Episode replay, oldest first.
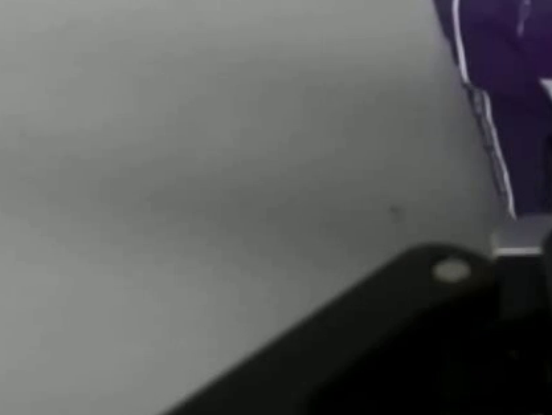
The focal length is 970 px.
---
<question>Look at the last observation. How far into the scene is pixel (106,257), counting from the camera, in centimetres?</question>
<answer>20.9 cm</answer>
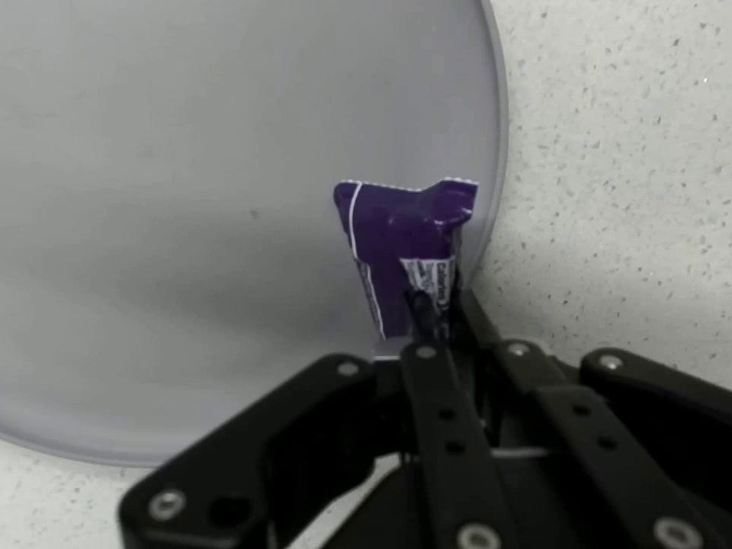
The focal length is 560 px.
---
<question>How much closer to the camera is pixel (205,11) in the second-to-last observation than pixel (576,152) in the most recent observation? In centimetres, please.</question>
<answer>4.3 cm</answer>
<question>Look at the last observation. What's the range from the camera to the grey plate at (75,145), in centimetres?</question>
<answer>19.9 cm</answer>
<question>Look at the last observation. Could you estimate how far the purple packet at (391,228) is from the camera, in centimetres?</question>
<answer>16.1 cm</answer>
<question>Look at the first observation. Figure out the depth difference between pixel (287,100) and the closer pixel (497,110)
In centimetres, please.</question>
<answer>2.9 cm</answer>
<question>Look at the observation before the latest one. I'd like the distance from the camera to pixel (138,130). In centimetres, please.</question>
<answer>19.7 cm</answer>
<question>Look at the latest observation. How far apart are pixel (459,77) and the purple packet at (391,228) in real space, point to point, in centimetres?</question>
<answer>7.7 cm</answer>
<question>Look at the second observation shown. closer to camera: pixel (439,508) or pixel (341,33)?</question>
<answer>pixel (439,508)</answer>
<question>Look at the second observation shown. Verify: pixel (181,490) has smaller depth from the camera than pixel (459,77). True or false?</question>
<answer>true</answer>
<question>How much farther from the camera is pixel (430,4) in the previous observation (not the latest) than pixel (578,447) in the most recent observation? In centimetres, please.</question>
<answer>9.4 cm</answer>
